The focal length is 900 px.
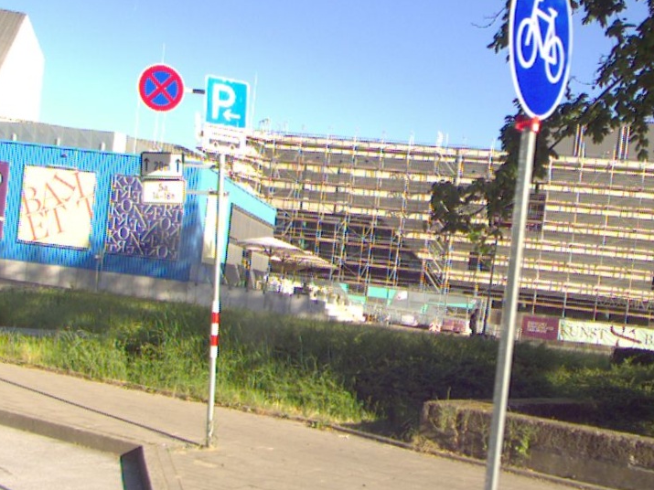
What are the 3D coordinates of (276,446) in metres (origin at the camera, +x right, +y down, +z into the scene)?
(-0.48, 1.86, 8.51)

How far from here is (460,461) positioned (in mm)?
8520

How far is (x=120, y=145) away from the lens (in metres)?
59.9

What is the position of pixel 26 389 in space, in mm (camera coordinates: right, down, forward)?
(-3531, 1654, 10683)

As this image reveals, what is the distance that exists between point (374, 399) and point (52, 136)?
2090 inches

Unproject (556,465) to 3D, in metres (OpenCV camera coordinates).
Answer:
(2.10, 1.94, 8.01)

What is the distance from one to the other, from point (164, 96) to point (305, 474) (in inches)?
138

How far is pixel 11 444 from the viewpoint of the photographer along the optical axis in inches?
328

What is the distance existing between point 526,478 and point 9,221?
5041 cm

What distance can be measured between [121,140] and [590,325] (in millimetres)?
43117

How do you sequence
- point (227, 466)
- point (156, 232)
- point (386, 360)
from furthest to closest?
point (156, 232), point (386, 360), point (227, 466)

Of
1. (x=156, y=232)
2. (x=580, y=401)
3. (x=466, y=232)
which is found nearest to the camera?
(x=466, y=232)

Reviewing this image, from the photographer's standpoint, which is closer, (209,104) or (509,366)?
(209,104)

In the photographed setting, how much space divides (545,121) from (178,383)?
8.62m

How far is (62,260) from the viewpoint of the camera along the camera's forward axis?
53.3 metres

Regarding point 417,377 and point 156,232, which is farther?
point 156,232

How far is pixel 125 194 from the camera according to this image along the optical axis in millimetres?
53057

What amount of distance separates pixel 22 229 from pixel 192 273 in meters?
10.3

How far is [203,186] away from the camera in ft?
175

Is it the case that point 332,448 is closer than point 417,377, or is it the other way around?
point 332,448

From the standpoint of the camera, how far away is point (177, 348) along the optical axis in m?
12.2

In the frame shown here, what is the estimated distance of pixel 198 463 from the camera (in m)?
7.55

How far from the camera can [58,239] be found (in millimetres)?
53379
